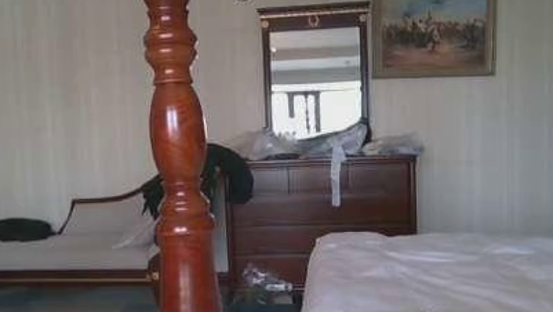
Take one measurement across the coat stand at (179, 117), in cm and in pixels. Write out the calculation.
Real span ~ 7.1 cm
Opposite edges: (149, 120), (201, 115)
Span in pixels = sqrt((201 - 149)**2 + (120 - 115)**2) = 52 px
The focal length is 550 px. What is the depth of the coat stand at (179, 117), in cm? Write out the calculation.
Depth = focal length * real span / span in pixels = 550 * 7.1 / 52 = 75.1 cm
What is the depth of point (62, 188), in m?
4.004
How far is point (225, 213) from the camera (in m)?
3.406
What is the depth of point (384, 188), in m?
3.289
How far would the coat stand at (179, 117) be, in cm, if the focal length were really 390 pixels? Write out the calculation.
Depth = focal length * real span / span in pixels = 390 * 7.1 / 52 = 53.2 cm
